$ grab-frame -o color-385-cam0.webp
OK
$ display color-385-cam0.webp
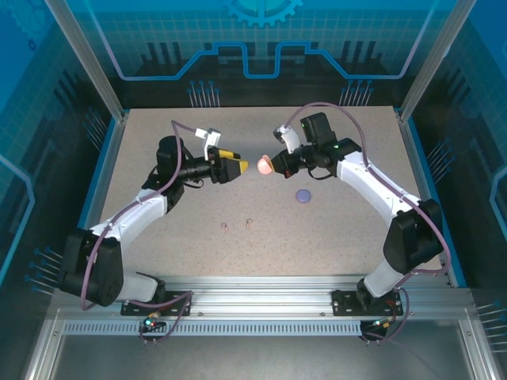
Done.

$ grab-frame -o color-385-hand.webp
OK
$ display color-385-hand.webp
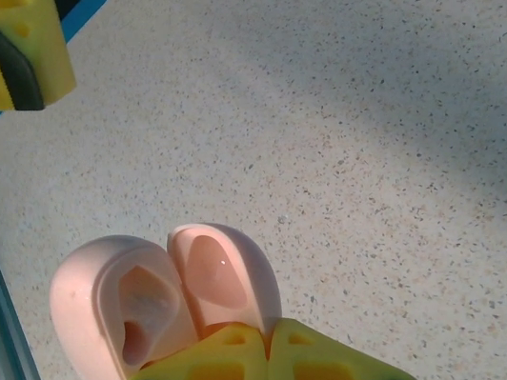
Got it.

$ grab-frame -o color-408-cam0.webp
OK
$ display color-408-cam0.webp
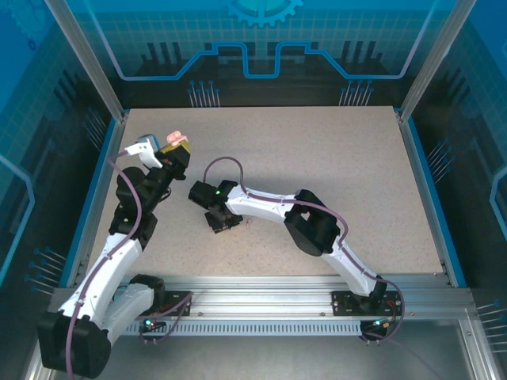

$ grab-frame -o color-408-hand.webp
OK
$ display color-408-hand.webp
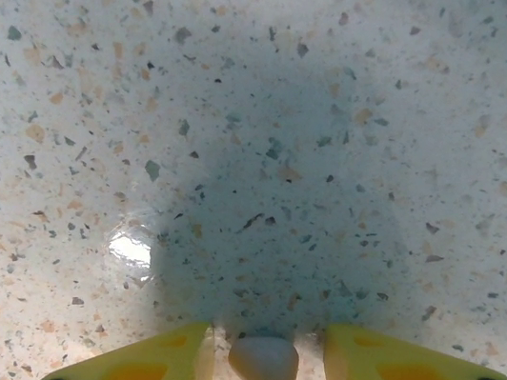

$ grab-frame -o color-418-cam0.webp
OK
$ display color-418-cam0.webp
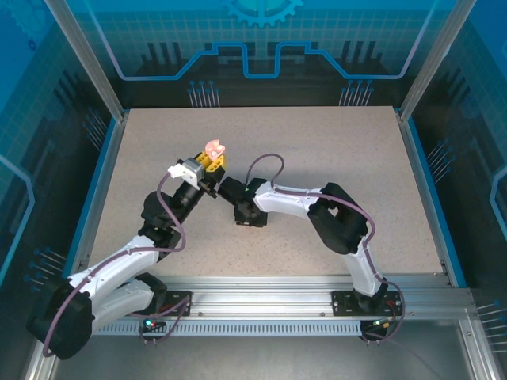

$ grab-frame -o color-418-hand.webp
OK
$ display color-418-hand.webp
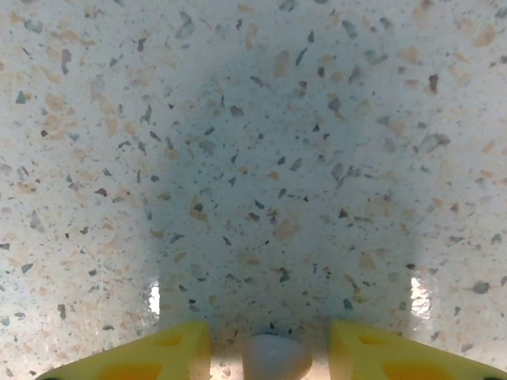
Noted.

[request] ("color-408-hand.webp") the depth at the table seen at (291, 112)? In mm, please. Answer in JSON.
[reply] {"answer_mm": 78}
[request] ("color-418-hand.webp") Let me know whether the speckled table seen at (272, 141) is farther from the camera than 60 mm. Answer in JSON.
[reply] {"answer": true}
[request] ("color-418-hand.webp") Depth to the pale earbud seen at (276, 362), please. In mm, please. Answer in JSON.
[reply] {"answer_mm": 82}
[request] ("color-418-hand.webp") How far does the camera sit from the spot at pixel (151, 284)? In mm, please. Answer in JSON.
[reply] {"answer_mm": 92}
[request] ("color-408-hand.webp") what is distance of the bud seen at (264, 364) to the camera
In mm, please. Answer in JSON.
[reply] {"answer_mm": 82}
